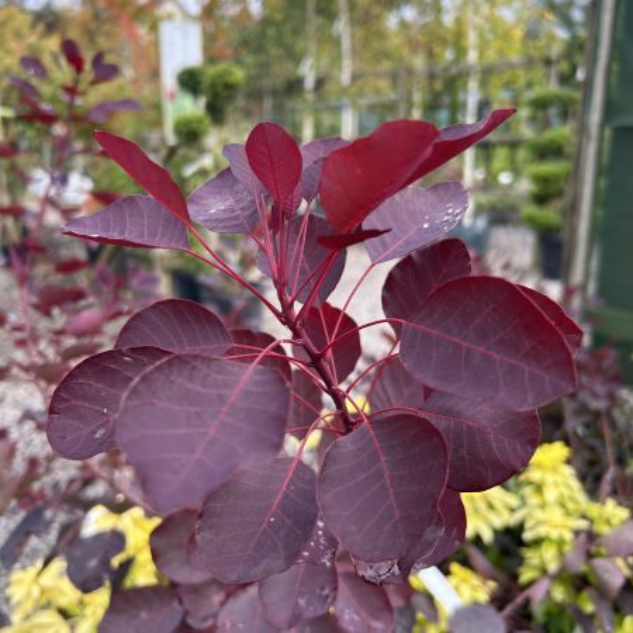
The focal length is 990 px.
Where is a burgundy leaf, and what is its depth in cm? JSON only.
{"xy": [488, 345], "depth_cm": 39.1}
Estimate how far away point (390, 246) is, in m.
0.421
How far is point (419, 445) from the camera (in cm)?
39.9
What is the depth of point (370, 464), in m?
0.401
